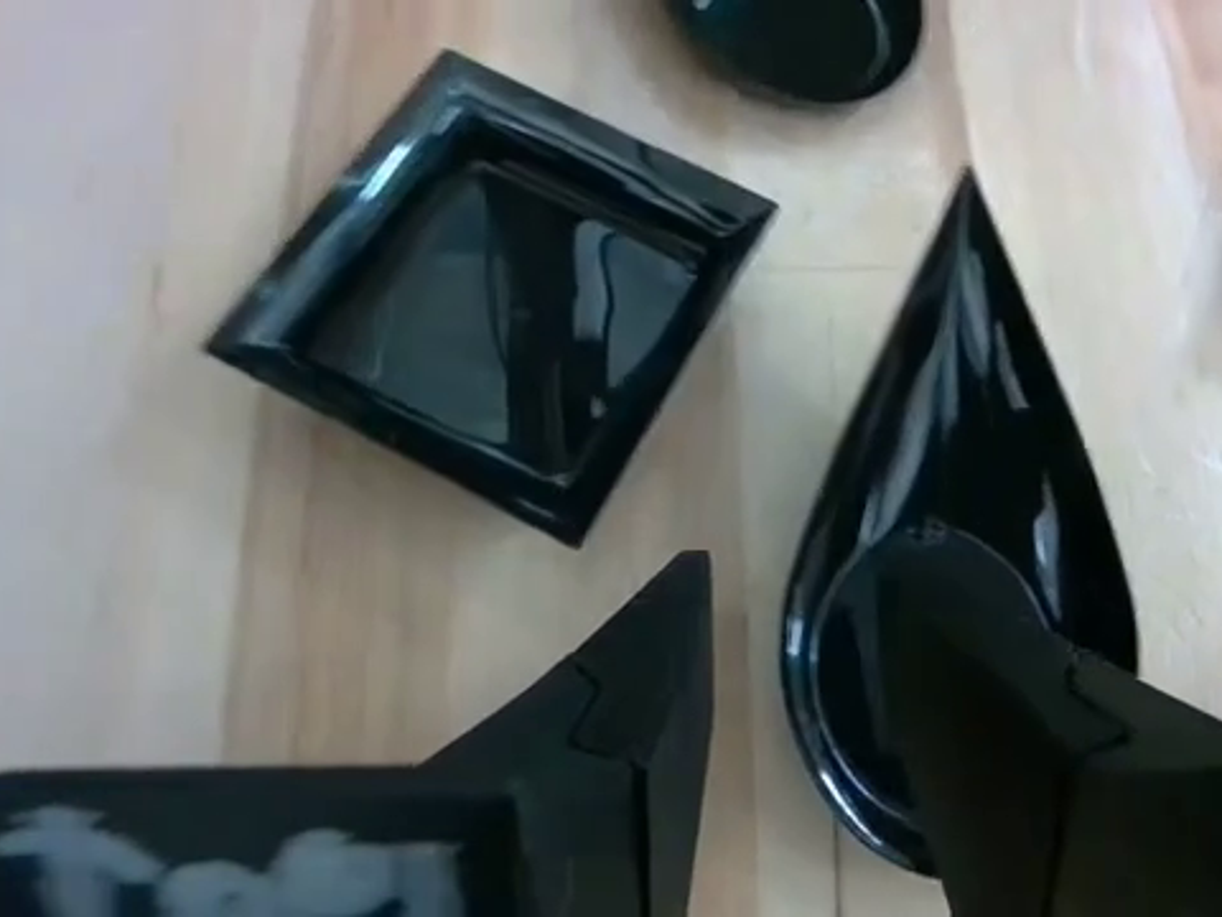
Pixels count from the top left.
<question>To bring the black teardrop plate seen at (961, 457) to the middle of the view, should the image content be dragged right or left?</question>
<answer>Left</answer>
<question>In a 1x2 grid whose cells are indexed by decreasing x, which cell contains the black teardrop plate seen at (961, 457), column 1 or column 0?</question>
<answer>Column 0</answer>
